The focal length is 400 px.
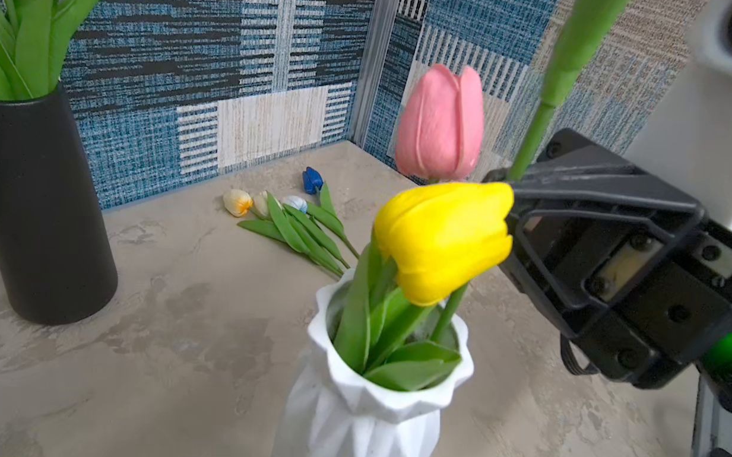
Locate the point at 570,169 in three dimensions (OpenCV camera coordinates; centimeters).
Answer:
(7.6, -2.0, 15.7)

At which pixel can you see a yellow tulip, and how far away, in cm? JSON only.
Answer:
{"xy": [441, 239], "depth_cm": 11.8}

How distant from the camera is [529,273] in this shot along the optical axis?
0.160m

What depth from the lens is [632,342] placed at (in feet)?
0.531

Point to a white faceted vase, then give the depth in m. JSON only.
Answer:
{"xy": [349, 454], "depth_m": 0.162}

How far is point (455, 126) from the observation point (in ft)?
0.543

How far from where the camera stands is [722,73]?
0.515 ft

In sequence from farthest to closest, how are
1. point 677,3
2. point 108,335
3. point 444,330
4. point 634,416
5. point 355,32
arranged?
point 355,32 > point 677,3 > point 634,416 > point 108,335 > point 444,330

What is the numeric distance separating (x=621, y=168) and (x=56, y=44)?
14.55 inches

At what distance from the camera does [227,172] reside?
71.2 centimetres

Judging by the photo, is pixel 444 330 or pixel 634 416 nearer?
pixel 444 330

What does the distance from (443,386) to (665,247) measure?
0.313 feet

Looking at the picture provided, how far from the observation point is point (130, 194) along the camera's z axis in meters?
0.586

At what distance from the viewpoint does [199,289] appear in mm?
467

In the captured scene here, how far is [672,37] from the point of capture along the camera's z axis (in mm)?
571

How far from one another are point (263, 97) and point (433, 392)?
0.649 meters

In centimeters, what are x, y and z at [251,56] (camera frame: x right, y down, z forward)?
(-18.7, -25.6, 64.7)

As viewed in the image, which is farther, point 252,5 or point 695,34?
point 252,5

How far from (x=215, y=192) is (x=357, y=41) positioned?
1.357 feet
